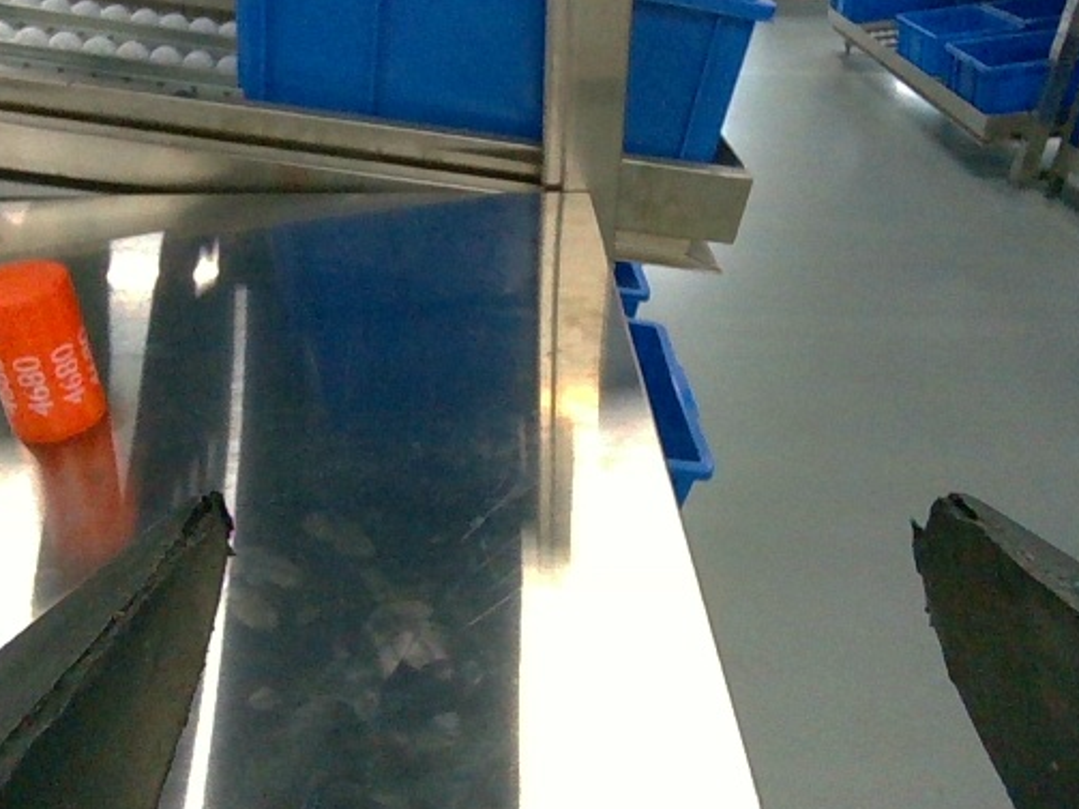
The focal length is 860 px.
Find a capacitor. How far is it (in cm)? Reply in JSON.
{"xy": [37, 350], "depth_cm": 41.1}
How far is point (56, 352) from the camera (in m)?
0.419
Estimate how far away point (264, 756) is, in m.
0.291
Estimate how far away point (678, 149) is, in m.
0.805
